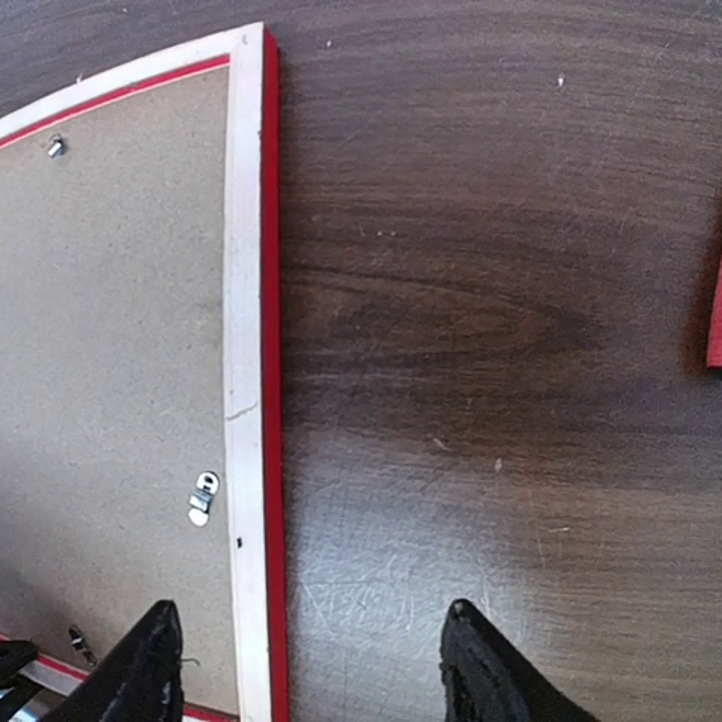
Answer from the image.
**Suppose the photo fades out column by column, beginning on the right. Is the metal clip at (x=208, y=485) gone before the middle of the picture?**
no

**Would turning the camera right reduce the error in centring the metal clip at (x=208, y=485)?**
no

